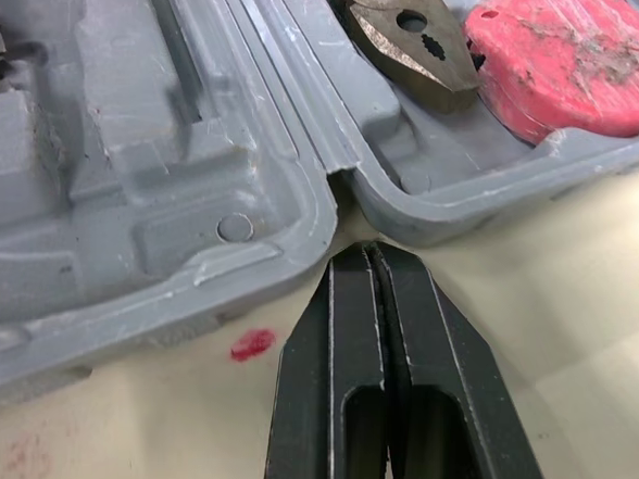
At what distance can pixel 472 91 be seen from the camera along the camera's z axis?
0.342 feet

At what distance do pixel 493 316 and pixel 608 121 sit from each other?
2.21 inches

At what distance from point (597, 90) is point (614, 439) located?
8.3 cm

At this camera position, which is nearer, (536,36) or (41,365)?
(41,365)

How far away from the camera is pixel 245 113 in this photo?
10.1 centimetres

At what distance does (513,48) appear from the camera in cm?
11.2

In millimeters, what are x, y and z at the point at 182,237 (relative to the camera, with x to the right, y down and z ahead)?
(-31, -1, 96)

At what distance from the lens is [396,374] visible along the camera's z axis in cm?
6.3

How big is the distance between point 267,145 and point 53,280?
0.175 ft

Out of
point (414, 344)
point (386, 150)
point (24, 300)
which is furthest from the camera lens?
point (386, 150)

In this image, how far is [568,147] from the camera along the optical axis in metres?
0.101

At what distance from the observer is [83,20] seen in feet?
0.350

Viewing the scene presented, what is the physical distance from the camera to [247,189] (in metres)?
0.100

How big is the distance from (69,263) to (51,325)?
0.089 ft

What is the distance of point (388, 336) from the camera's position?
69 mm

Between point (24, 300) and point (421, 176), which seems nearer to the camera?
point (24, 300)

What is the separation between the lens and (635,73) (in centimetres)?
11.0

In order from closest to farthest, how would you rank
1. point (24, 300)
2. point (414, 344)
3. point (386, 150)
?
point (414, 344) → point (24, 300) → point (386, 150)

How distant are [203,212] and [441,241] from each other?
2.22 inches

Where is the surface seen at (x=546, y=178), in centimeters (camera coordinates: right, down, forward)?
(5.2, -1.4, 9.7)

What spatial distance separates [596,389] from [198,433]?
0.285 ft

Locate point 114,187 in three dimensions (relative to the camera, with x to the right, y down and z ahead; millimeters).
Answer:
(-47, -12, 97)

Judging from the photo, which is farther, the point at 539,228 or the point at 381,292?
the point at 539,228
